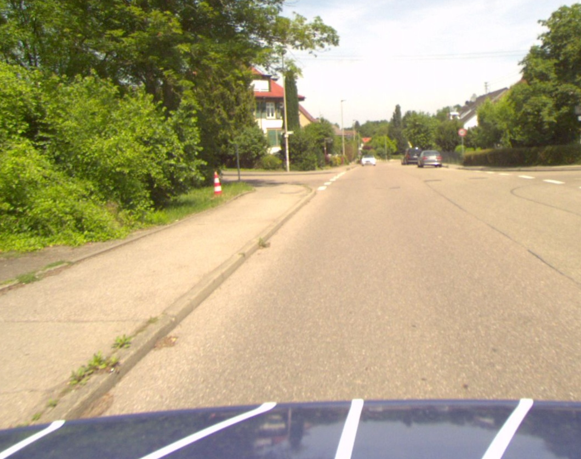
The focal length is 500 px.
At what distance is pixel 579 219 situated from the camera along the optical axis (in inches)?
363

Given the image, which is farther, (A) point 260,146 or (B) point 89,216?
(A) point 260,146

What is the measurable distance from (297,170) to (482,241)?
28.8m

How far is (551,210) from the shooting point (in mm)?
10372

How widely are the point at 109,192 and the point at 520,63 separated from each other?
27869 mm

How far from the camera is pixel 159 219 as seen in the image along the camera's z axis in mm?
10862

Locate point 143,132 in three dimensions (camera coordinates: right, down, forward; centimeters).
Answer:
(-299, -207, 1078)

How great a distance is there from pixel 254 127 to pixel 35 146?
99.8 feet

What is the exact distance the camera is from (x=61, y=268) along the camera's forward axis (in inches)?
277

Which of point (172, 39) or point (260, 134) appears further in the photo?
point (260, 134)

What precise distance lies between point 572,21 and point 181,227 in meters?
25.5

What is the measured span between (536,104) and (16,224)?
24134mm

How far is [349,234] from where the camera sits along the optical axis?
30.7 ft

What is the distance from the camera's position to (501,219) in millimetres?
9818

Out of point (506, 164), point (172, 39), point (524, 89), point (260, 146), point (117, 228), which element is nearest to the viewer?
point (117, 228)

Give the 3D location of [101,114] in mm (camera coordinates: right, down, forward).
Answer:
(-3861, -2455, 10817)

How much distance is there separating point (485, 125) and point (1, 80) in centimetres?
4307

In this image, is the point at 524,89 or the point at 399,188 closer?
the point at 399,188

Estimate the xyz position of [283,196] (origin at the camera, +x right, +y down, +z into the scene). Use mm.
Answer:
(-107, -1095, 15952)

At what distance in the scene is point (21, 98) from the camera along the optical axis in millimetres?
9901

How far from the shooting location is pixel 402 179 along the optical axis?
22.2 metres

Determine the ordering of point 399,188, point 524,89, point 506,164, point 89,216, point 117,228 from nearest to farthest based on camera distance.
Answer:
point 89,216
point 117,228
point 399,188
point 524,89
point 506,164

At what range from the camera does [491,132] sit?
43424mm
